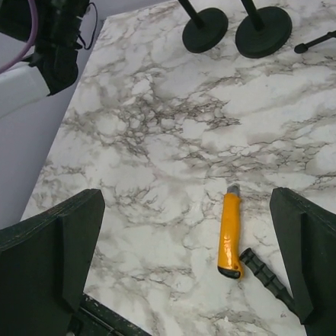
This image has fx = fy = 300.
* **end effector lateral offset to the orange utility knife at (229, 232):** right by 5.4 centimeters
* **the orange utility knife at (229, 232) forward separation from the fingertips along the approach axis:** 11.8 centimeters
